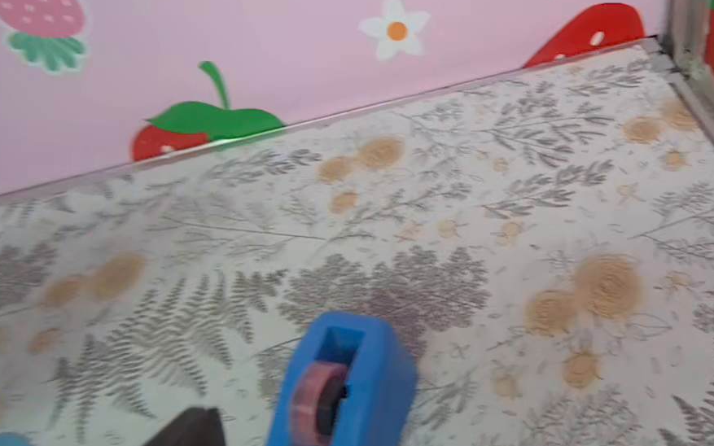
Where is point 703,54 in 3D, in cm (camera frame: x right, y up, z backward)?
(32.2, 14.4, -43.9)

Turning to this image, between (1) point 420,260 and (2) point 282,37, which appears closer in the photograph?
(1) point 420,260

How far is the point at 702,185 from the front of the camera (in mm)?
360

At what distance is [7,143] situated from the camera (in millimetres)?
594

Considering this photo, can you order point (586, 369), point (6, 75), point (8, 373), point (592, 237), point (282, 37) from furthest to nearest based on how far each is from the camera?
point (6, 75), point (282, 37), point (8, 373), point (592, 237), point (586, 369)

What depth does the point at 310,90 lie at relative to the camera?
21.50 inches

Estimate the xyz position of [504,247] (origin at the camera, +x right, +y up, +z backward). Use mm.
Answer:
(106, -16, -385)

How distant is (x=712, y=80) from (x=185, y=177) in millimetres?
485

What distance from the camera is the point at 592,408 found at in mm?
301

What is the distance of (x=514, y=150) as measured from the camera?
1.439ft

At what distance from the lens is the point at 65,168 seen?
0.614 m

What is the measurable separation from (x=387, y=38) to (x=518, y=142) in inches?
6.15

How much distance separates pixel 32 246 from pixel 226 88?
0.195 metres

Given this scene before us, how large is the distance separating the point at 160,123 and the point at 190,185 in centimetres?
8.5

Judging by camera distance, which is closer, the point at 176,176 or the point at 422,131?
the point at 422,131

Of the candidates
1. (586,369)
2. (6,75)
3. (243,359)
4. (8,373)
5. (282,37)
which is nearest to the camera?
(586,369)

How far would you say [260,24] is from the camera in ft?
1.640

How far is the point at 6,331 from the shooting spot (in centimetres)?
48.7

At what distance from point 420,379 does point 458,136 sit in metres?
0.205

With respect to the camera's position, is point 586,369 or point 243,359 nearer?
point 586,369

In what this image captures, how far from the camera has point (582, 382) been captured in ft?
1.022

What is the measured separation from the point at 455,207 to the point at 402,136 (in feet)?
0.325

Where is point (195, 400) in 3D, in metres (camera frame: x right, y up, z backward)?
(-0.092, -0.098, -0.394)
